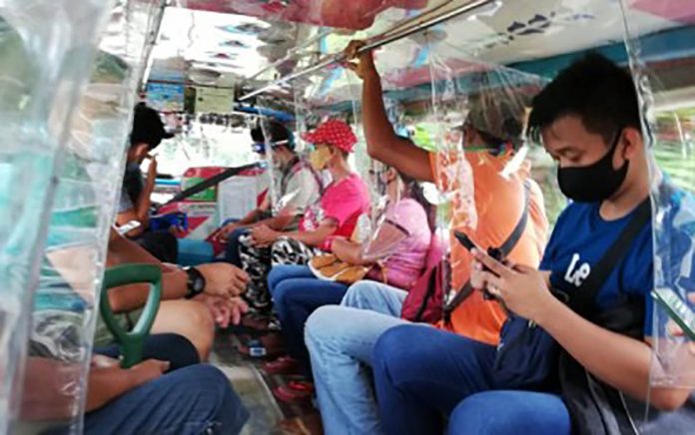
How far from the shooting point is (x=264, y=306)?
4000 mm

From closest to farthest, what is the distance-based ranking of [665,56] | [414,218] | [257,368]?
[665,56]
[414,218]
[257,368]

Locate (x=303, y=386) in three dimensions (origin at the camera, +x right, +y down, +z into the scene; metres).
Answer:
(-0.19, 0.73, 2.90)

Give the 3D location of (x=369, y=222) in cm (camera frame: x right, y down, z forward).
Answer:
(10, 3, 311)

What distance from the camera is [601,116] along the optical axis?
1409 millimetres

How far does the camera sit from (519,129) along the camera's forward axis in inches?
79.2

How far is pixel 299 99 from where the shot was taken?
403 centimetres

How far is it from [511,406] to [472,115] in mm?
1017

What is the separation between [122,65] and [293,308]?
2129 millimetres

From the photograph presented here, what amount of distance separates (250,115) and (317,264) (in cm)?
243

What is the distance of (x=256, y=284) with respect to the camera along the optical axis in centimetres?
397

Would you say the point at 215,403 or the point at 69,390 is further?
the point at 215,403

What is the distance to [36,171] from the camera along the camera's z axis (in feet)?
1.81

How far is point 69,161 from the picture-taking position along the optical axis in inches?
28.2

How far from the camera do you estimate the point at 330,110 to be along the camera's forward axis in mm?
3779

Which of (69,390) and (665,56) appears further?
(665,56)

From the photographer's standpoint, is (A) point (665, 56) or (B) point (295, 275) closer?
(A) point (665, 56)

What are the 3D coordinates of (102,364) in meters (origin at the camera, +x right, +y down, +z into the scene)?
(-0.46, 0.27, 1.25)

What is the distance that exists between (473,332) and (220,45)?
88.7 inches

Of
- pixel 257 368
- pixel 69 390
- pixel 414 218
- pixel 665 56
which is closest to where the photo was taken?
pixel 69 390

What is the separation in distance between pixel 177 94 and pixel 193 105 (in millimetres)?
136

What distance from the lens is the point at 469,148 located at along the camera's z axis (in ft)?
6.67

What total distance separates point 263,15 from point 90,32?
191 cm
